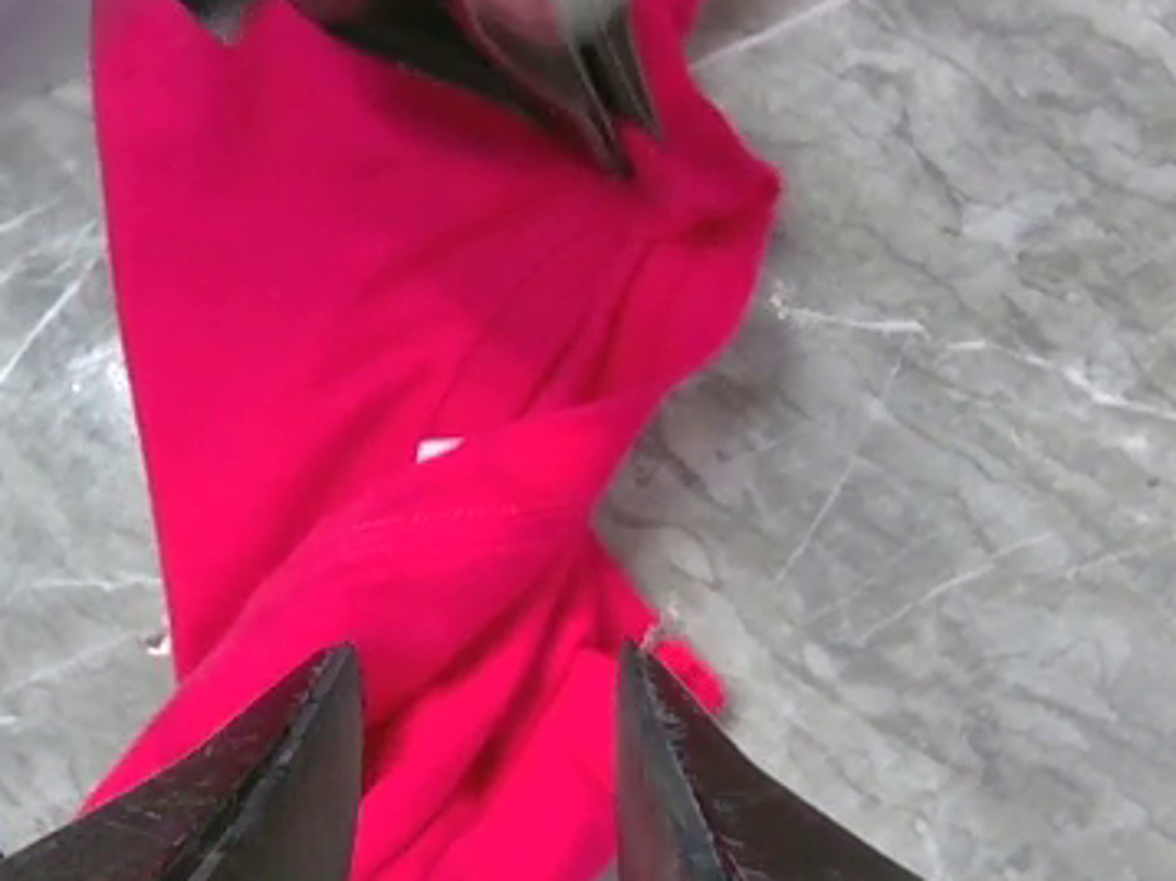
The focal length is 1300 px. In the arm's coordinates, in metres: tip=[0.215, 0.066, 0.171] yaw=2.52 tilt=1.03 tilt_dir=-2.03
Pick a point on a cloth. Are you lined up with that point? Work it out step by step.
Cloth: pixel (412, 330)
Where the gripper would land if lowered straight down: (688, 689)
Gap right in the picture: about -0.063 m
Gap up in the picture: about 0.086 m
Picture right, in the arm's axes = (cos(yaw), sin(yaw)) = (cos(2.52), sin(2.52)) = (-0.813, 0.582)
Picture up, in the arm's axes = (-sin(yaw), cos(yaw)) = (-0.582, -0.813)
Move = gap right * picture right + gap up * picture up = -0.063 * (-0.813, 0.582) + 0.086 * (-0.582, -0.813) = (0.001, -0.107) m
New position = tip + move = (0.215, 0.066) + (0.001, -0.107) = (0.216, -0.041) m
Distance to move = sqrt(0.001^2 + (-0.107)^2) = 0.107 m
Lined up (within 0.02 m)? 0.107 >= 0.02, so no
